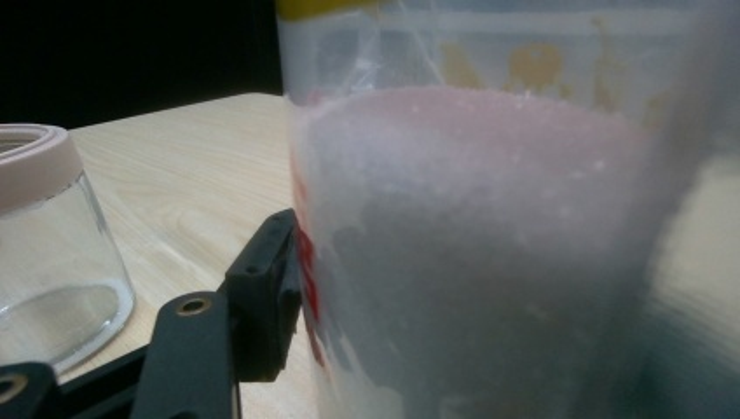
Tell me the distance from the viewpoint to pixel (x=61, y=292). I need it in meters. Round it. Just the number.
0.15

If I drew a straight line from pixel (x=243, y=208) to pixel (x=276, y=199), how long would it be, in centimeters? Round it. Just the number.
3

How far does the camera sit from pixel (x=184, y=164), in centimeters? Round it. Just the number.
38

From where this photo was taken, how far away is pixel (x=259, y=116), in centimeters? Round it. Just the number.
54

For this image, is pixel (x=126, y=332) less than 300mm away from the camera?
Yes.

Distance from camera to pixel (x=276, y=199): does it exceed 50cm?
No.

